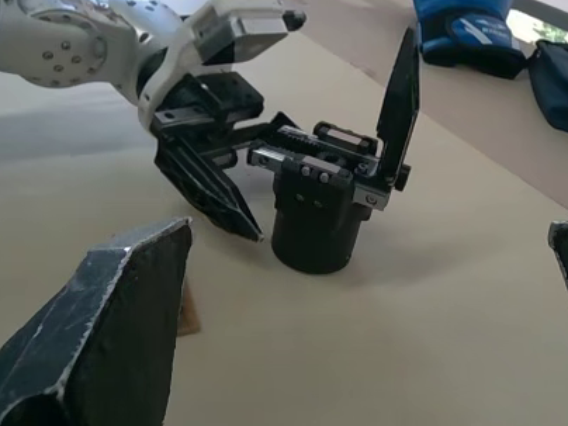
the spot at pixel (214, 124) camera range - 322 millimetres
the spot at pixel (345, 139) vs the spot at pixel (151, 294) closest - the spot at pixel (151, 294)
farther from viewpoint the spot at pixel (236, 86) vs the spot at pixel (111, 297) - the spot at pixel (236, 86)
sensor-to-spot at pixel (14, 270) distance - 276 millimetres
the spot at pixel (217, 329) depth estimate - 260 millimetres
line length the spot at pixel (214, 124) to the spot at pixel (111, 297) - 258 millimetres
